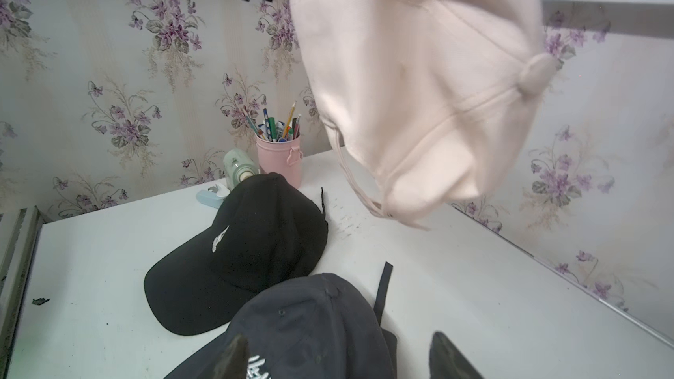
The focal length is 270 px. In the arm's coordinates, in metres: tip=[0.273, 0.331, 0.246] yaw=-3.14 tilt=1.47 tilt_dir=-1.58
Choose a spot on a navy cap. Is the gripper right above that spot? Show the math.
Navy cap: pixel (313, 348)
Where the gripper would land: below the image
Error right in the image ≈ -0.010 m
Error up in the image ≈ 0.096 m
Image right, in the arm's axes = (cos(yaw), sin(yaw)) = (cos(-3.14), sin(-3.14)) = (-1.000, -0.002)
Image up, in the arm's axes = (-sin(yaw), cos(yaw)) = (0.002, -1.000)
Move = error right × image right + error up × image up = -0.010 × (-1.000, -0.002) + 0.096 × (0.002, -1.000) = (0.010, -0.096) m
New position = tip + move = (0.273, 0.331) + (0.010, -0.096) = (0.283, 0.235) m
Length of the move = √(0.010² + (-0.096)²) = 0.097 m
Lined up (within 0.02 m)? 0.097 ≥ 0.02, so no
